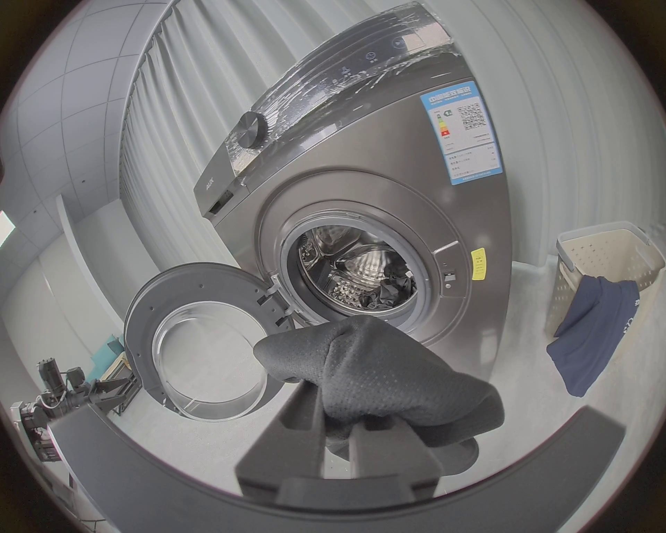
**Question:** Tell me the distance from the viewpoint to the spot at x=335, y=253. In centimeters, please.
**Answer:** 70.3 centimeters

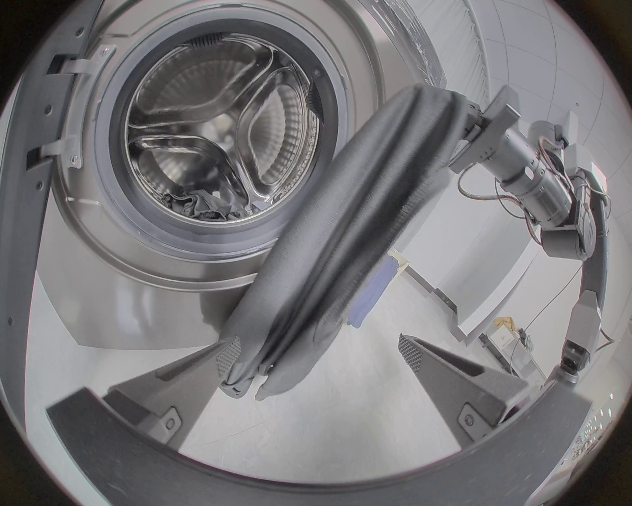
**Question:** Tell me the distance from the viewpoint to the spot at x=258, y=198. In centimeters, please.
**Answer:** 51.9 centimeters

